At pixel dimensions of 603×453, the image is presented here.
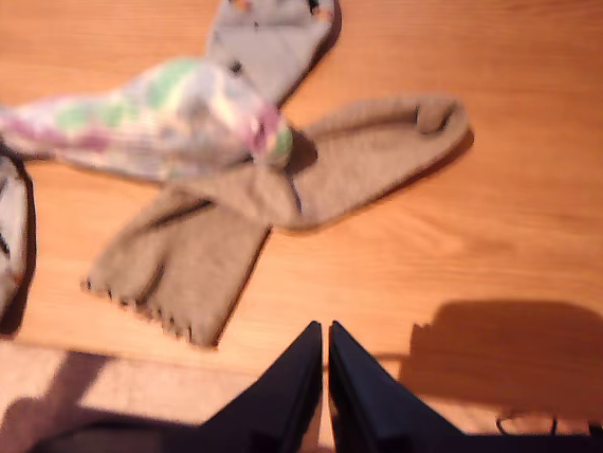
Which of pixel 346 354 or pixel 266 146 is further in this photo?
pixel 266 146

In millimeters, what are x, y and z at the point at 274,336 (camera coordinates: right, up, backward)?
(-15, -61, -266)

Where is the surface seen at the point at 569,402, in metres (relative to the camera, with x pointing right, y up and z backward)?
(0.141, -0.093, -0.247)

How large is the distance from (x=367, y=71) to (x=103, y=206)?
190 mm

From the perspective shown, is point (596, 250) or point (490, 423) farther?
point (596, 250)

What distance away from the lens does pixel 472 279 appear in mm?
271

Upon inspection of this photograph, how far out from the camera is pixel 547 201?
28.5cm

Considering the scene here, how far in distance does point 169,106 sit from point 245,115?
36 millimetres

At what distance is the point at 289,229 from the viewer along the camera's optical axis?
26.7cm

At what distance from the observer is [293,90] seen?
0.32 m

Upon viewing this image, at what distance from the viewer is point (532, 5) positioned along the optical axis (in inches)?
13.03

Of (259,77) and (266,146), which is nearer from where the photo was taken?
(266,146)

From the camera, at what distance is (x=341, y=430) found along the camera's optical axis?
103 mm

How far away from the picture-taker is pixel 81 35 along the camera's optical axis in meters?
0.34

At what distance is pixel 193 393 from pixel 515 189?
0.741 feet

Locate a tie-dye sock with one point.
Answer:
(152,118)

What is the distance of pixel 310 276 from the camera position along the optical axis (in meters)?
0.28

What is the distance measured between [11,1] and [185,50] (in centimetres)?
13.7
